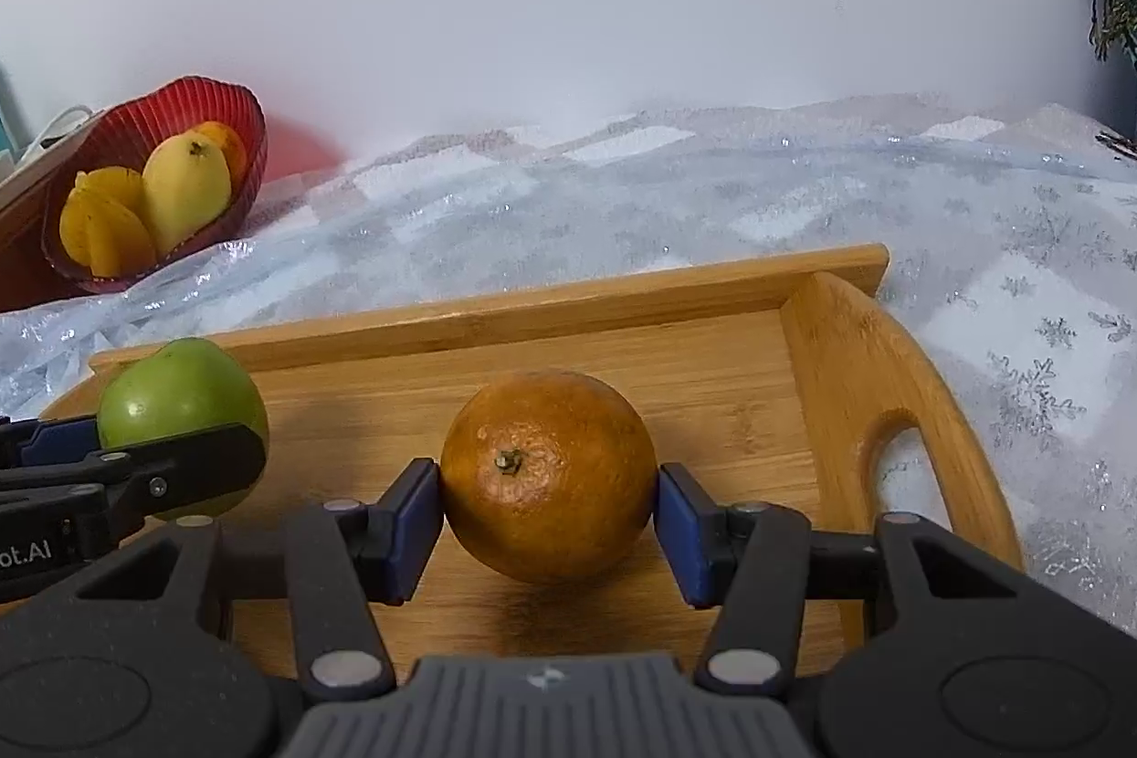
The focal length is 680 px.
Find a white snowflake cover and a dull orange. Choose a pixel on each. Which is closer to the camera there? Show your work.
White snowflake cover: at (1105, 294), depth ≈ 21.7 cm
Dull orange: at (546, 485), depth ≈ 12.9 cm
Comparison: 12.9 < 21.7
Answer: dull orange
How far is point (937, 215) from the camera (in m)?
0.29
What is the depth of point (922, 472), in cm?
16.7
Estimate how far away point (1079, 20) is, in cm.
41.9
